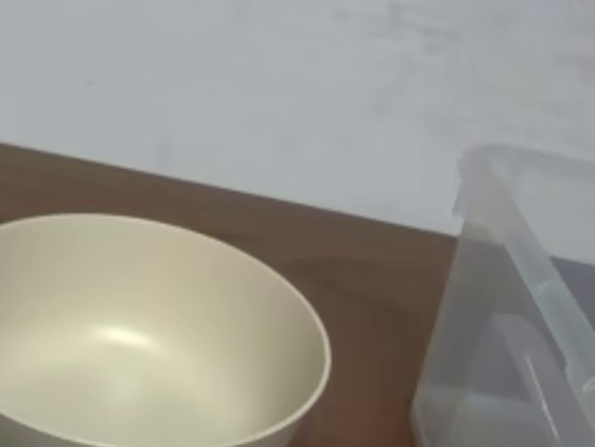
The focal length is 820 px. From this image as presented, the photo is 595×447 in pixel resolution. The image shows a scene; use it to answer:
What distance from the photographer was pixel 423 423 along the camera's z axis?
0.41 m

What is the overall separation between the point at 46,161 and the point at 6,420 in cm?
37.0

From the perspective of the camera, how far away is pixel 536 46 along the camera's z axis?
568 mm

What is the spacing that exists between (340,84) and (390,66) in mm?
34

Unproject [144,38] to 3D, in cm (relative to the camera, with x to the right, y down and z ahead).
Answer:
(-10.6, -12.6, 56.2)

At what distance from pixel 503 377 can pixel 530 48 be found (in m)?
0.30

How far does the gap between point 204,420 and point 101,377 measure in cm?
5.5

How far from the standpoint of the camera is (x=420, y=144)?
0.60 m

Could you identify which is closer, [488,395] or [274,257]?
[488,395]

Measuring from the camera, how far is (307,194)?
0.62 m

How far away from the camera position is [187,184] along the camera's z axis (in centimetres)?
61.4

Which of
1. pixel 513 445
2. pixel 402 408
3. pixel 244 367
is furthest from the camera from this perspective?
pixel 402 408

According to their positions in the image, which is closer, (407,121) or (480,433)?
(480,433)

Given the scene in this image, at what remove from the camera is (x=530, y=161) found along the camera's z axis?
38.7 centimetres

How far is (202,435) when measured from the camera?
1.201 ft

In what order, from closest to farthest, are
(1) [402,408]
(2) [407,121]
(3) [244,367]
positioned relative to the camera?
1. (3) [244,367]
2. (1) [402,408]
3. (2) [407,121]

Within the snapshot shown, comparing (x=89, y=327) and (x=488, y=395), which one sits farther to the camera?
(x=89, y=327)

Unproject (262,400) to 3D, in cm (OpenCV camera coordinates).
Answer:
(-1.6, 8.0, 36.6)

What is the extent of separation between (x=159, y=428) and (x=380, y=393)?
0.420 feet

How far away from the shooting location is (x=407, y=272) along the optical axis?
57.5 centimetres

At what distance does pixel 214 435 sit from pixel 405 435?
10.0cm

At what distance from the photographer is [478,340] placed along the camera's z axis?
354 millimetres

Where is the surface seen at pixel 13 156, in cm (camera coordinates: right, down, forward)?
(-21.1, -5.0, 58.7)
